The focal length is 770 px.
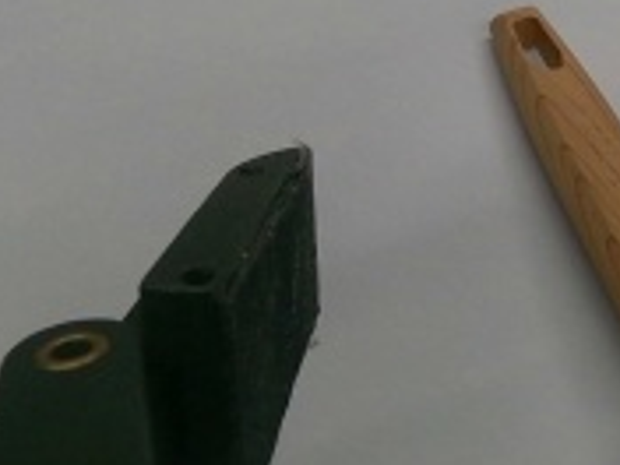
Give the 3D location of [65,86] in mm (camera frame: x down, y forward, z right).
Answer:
(-39, 210, -63)

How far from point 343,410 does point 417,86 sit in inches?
3.51

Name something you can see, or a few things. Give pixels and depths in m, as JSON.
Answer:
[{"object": "handle", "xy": [611, 202], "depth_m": 0.160}]

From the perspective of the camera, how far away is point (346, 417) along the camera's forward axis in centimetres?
16.5

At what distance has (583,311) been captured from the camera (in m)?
0.173

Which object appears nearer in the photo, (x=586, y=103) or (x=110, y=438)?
(x=110, y=438)

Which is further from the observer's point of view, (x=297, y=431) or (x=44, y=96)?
(x=44, y=96)

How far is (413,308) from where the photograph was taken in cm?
17.5

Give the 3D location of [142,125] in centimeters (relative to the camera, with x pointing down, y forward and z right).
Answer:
(-2.8, 20.3, -4.2)

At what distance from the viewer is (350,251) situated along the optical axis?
0.183 m

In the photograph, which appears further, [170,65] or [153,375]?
[170,65]

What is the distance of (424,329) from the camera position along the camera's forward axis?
0.567ft

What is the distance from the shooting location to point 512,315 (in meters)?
0.173

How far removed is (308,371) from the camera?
17.0 centimetres

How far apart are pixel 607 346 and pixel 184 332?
124 mm

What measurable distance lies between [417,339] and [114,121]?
0.095 m

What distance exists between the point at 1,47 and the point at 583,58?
6.28 inches

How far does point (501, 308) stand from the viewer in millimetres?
174
